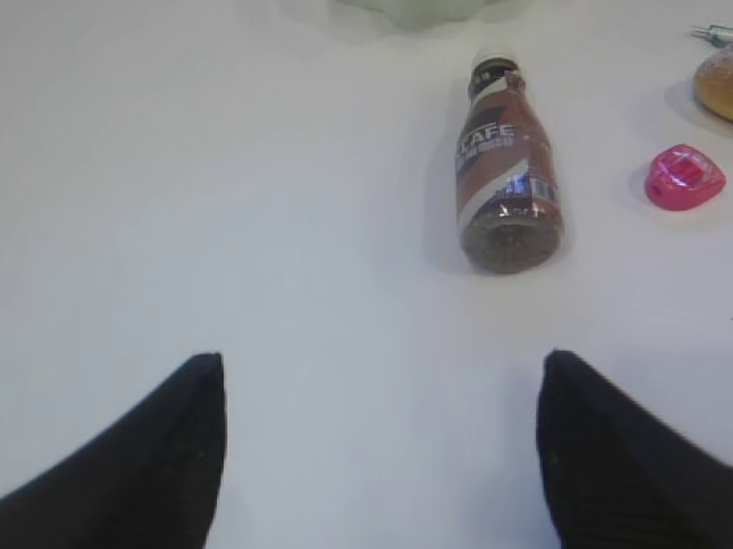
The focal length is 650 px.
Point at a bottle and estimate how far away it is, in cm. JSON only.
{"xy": [507, 199], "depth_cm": 34.7}
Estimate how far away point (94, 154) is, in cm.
49.2
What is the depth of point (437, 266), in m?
0.394
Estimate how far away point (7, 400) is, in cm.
37.8
